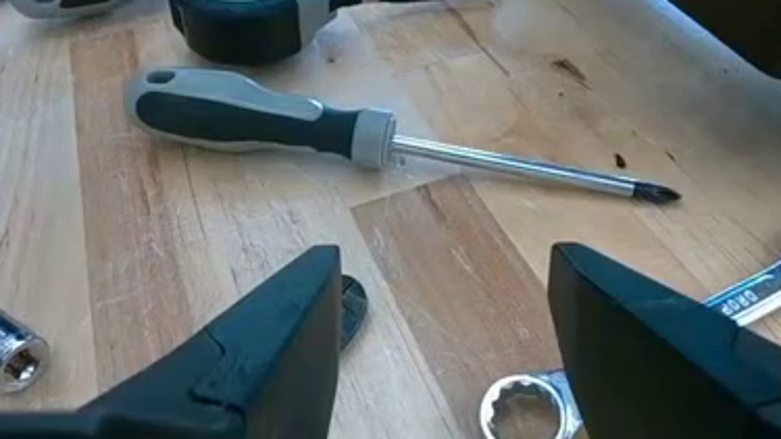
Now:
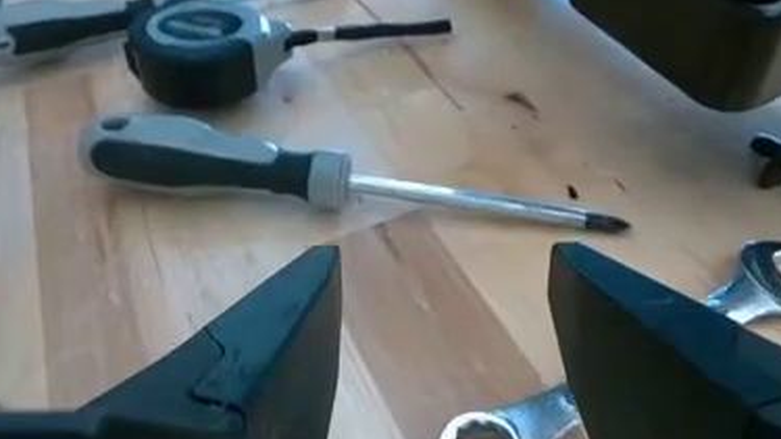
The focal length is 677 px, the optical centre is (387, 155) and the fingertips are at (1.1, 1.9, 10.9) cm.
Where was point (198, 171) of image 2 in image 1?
[241, 126]
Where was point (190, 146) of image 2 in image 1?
[235, 101]
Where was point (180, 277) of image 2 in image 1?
[222, 231]
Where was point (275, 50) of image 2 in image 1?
[321, 9]
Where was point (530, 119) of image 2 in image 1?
[578, 87]
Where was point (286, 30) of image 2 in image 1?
out of view
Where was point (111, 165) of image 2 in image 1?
[155, 118]
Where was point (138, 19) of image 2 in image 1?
out of view
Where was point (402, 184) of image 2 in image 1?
[447, 146]
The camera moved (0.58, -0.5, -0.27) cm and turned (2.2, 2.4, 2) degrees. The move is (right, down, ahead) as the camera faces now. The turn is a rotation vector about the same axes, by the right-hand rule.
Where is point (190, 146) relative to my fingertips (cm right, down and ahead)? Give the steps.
Match in image 1: (235, 101)
Lens distortion: small
Corrected for the turn = (235, 101) rotated by (-2.2, -2.4, -2) degrees = (204, 133)
Parallax in x = 204 - 190 = 14 px
Pixels from centre = 204 - 387 = -183 px
Depth = (focal length * move right - pixels from centre * move ahead) / parallax = (677 * 0.58 - (-183) * (-0.27)) / 14 = (392.66 - 49.41) / 14 = 343.25 / 14 = 24.5 cm
Right of the camera = (x - centre x) * depth / focal length = (190 - 387) * 24.5 / 677 = -7.1 cm
Down from the camera = (y - centre y) * depth / focal length = (146 - 155) * 24.5 / 677 = -0.3 cm
From the fingertips = (right, down, depth) - fingertips = (-7.1, -0.3, 24.5) - (1.1, 1.9, 10.9) = (-8.2, -2.2, 13.6) cm
Between the fingers? no
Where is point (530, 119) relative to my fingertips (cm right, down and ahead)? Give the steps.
Match in image 1: (578, 87)
Lens distortion: small
Corrected for the turn = (578, 87) rotated by (-2.2, -2.4, -2) degrees = (545, 108)
Parallax in x = 545 - 530 = 15 px
Pixels from centre = 545 - 387 = 158 px
Depth = (focal length * move right - pixels from centre * move ahead) / parallax = (677 * 0.58 - 158 * (-0.27)) / 15 = (392.66 - (-42.66)) / 15 = 435.32 / 15 = 29.0 cm
Right of the camera = (x - centre x) * depth / focal length = (530 - 387) * 29.0 / 677 = 6.1 cm
Down from the camera = (y - centre y) * depth / focal length = (119 - 155) * 29.0 / 677 = -1.5 cm
From the fingertips = (right, down, depth) - fingertips = (6.1, -1.5, 29.0) - (1.1, 1.9, 10.9) = (5.0, -3.4, 18.1) cm
Between the fingers? no
